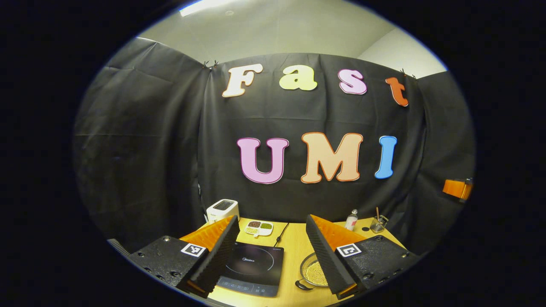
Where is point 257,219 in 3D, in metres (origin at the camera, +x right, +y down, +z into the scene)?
(-0.111, 0.469, 0.804)

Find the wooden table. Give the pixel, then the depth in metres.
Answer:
[294,256], 0.443 metres

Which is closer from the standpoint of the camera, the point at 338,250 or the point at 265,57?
the point at 338,250

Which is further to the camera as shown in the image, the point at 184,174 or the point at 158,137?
the point at 184,174

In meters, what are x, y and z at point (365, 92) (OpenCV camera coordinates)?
(0.553, -0.440, 0.599)

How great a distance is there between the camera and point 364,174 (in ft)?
2.129

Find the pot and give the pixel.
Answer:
(313, 273)

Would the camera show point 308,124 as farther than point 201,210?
No

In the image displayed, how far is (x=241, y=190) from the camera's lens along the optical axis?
814 millimetres

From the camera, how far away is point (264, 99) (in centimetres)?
74.4

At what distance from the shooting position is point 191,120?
0.836 m

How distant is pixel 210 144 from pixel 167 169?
1.189ft

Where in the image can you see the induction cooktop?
(251,268)

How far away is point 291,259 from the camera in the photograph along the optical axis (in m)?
0.419

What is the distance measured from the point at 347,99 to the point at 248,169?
748mm

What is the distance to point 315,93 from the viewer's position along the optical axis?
0.675 meters

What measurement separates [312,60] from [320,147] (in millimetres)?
676

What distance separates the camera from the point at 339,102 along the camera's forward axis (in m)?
0.646

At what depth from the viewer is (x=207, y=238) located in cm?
8.4

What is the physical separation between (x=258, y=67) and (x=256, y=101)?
334 millimetres
